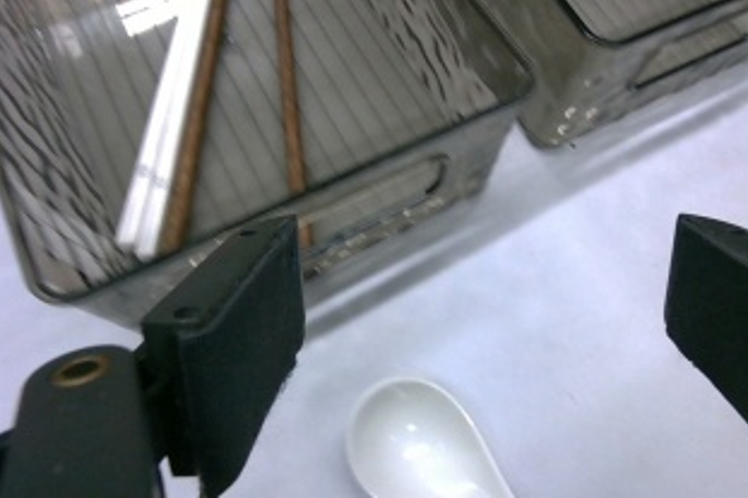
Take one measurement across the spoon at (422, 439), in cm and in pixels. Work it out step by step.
Real span ≈ 4.9 cm
Endpoints: (349, 439), (482, 439)
Span in the image = 482 - 349 = 133 px
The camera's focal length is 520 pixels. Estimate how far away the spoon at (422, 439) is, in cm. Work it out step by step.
Depth = focal length × real span / span in the image = 520 × 4.9 / 133 = 19.2 cm
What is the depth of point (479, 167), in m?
0.208
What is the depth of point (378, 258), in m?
0.221
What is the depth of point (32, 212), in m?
0.143
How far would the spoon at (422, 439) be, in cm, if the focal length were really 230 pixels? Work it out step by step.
Depth = focal length × real span / span in the image = 230 × 4.9 / 133 = 8.5 cm
